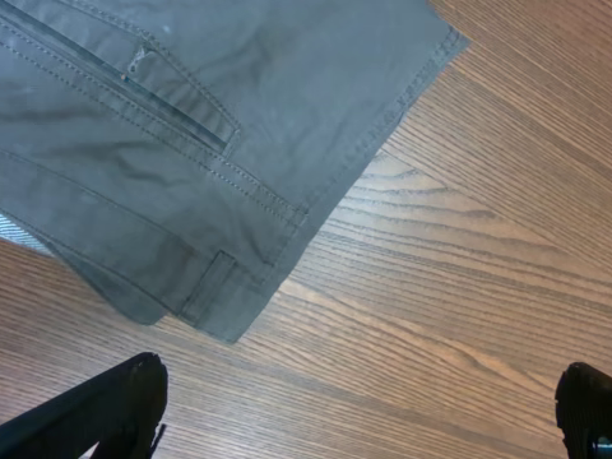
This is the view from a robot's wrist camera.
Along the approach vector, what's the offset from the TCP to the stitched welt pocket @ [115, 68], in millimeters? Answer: That'd be 161mm.
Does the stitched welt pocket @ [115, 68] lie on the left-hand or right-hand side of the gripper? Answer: Hmm, left.
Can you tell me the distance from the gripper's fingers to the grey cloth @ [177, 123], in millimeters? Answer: 193mm.
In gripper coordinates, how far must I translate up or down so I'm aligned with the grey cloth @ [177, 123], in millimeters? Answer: The gripper should go 25mm up.
